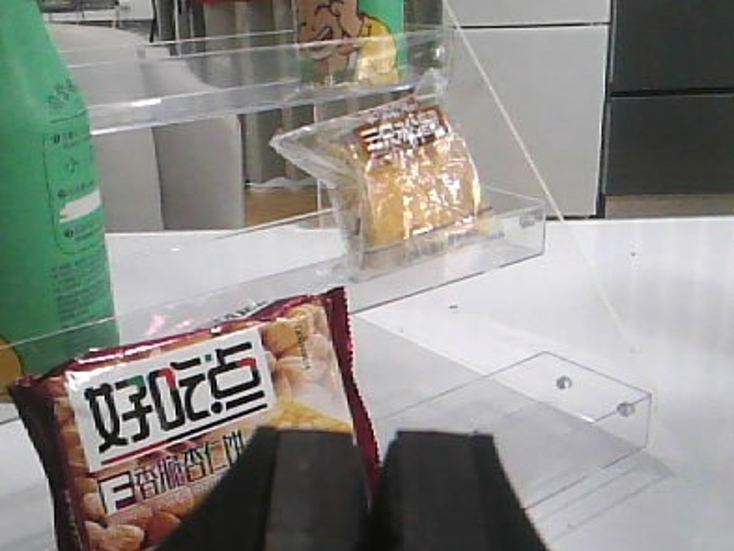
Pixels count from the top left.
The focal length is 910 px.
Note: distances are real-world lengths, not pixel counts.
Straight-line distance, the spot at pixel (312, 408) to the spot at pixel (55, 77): 166 millimetres.
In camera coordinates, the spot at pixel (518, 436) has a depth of 529 millimetres.
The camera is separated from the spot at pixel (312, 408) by 388 millimetres.
